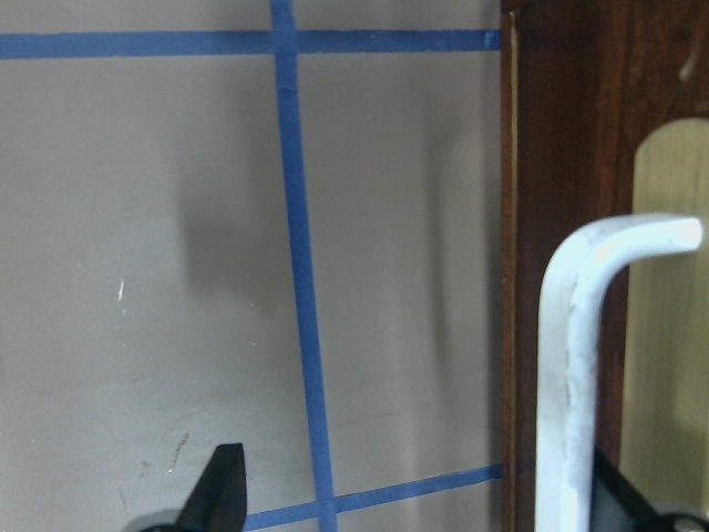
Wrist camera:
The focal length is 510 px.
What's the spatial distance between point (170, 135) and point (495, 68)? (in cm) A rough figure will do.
About 16 cm.

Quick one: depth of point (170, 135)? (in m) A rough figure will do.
About 0.23 m.

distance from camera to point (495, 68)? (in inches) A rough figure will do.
About 10 in.

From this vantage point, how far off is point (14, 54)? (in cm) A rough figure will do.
About 21 cm.

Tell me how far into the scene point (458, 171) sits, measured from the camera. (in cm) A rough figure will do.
About 26 cm.

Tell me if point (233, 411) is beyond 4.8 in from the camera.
Yes.

